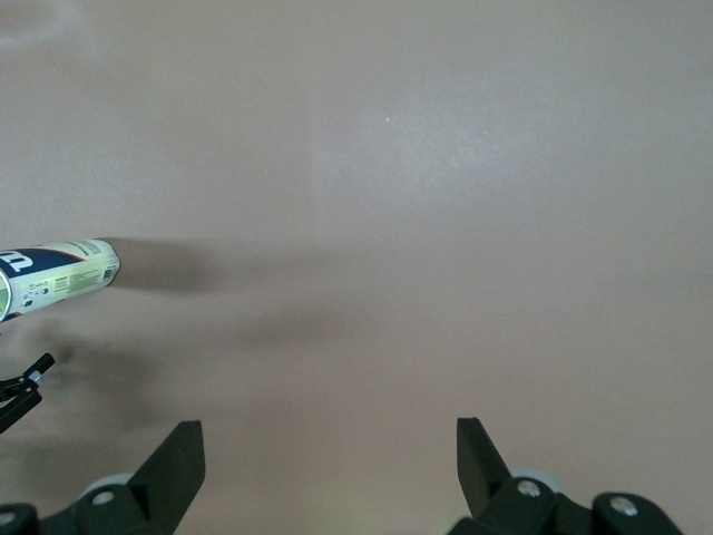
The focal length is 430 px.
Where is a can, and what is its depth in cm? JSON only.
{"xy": [40, 275], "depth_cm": 45.0}
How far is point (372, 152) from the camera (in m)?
0.598
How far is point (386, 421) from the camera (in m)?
0.664
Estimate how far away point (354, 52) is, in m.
0.577
